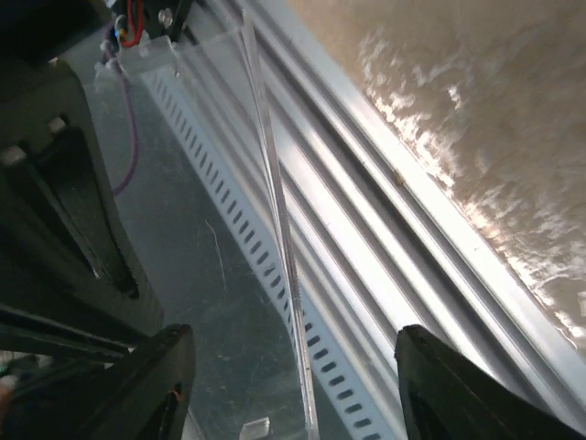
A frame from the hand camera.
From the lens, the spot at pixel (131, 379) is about 2.6 inches away.
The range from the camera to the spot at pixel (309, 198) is 10.2 inches.
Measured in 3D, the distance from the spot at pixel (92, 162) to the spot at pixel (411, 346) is 3.8 inches.
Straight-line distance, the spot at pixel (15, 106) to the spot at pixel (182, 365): 2.8 inches.
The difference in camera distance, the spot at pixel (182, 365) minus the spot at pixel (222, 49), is -7.9 inches.
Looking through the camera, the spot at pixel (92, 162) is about 3.8 inches away.
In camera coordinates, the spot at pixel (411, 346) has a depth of 3.4 inches.
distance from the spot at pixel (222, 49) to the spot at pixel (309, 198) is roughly 5.8 inches
